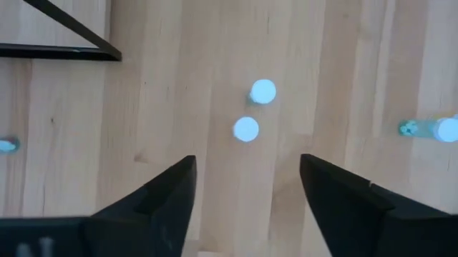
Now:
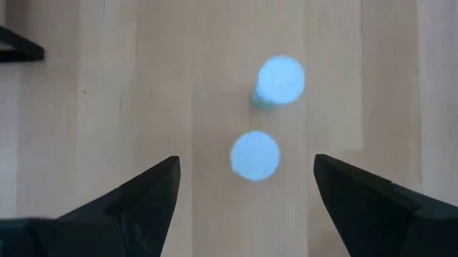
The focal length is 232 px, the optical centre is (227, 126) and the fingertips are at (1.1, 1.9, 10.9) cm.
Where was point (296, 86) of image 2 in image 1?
[270, 96]
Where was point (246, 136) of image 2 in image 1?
[242, 119]
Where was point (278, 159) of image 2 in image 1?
[258, 134]
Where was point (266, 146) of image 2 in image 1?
[253, 126]
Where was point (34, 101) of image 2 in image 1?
[113, 89]
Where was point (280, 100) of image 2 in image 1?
[261, 102]
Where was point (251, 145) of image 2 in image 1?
[245, 125]
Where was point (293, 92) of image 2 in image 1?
[269, 99]
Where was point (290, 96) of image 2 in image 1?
[267, 101]
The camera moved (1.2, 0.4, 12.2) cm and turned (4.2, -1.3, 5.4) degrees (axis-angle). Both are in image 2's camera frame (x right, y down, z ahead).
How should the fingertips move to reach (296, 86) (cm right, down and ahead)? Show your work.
Match in image 1: (270, 96)
Lens distortion: small
With the camera's turn undone = (270, 96) rotated by (-4.2, 1.3, -5.4) degrees = (273, 109)
Parallax in x = 273 − 296 = -23 px
Pixels from centre = 273 − 227 = 46 px
Depth = (focal length × move right − pixels from centre × move ahead) ÷ parallax = (232 × 1.2 − 46 × 12.2) ÷ (-23) = (278.4 − 561.2) ÷ (-23) = -282.8 ÷ (-23) = 12.3 cm
Right of the camera = (x − centre x) × depth ÷ focal length = (296 − 227) × 12.3 ÷ 232 = 3.7 cm
Down from the camera = (y − centre y) × depth ÷ focal length = (86 − 126) × 12.3 ÷ 232 = -2.1 cm
Offset = (right, down, depth) − fingertips = (3.7, -2.1, 12.3) − (1.1, 1.9, 10.9) = (2.6, -4.0, 1.4) cm
Between the fingers? no
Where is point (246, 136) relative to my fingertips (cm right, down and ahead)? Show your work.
Match in image 1: (242, 119)
Lens distortion: small
With the camera's turn undone = (242, 119) rotated by (-4.2, 1.3, -5.4) degrees = (247, 134)
Parallax in y = 134 − 136 = -2 px, too small to triangulate
Depth by eye ≈ 12.7 cm
Right of the camera = (x − centre x) × depth ÷ focal length = (246 − 227) × 12.7 ÷ 232 = 1.0 cm
Down from the camera = (y − centre y) × depth ÷ focal length = (136 − 126) × 12.7 ÷ 232 = 0.5 cm
Offset = (right, down, depth) − fingertips = (1.0, 0.5, 12.7) − (1.1, 1.9, 10.9) = (-0.1, -1.4, 1.8) cm
Between the fingers? no
